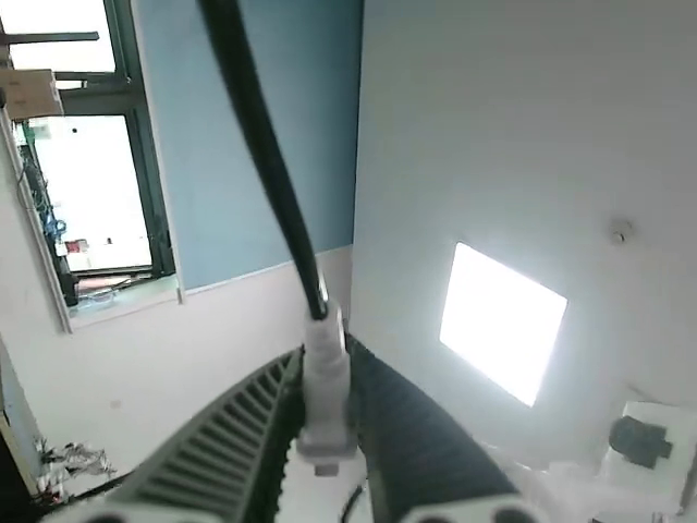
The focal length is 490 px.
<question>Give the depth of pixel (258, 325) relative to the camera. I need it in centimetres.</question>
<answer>~283.5 centimetres</answer>
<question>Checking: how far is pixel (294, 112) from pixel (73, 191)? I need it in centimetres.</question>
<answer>~105.2 centimetres</answer>
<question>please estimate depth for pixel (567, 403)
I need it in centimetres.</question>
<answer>~189.0 centimetres</answer>
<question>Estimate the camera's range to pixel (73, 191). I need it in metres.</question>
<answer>~2.210 metres</answer>
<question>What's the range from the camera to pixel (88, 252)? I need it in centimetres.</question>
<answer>~235.2 centimetres</answer>
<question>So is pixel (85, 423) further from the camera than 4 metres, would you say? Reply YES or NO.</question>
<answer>NO</answer>
